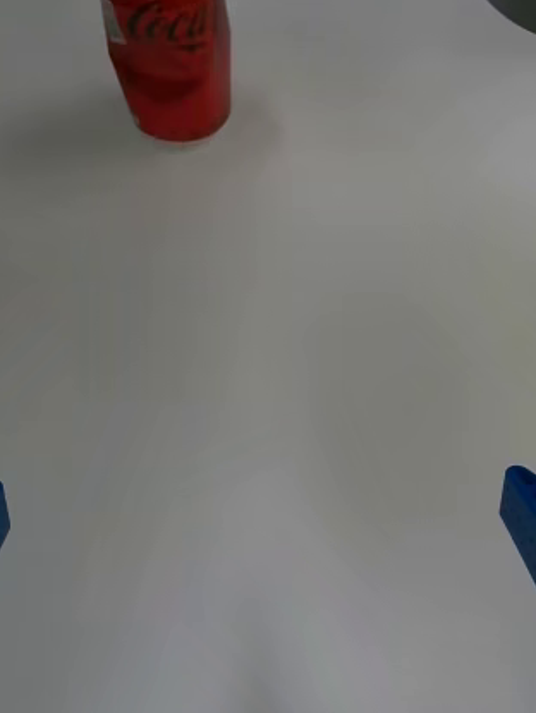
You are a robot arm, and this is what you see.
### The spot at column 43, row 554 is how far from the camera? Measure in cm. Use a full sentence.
From the viewpoint of this photo, the spot at column 43, row 554 is 30.7 cm away.

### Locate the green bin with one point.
The camera can't see the green bin from here.

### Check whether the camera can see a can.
yes

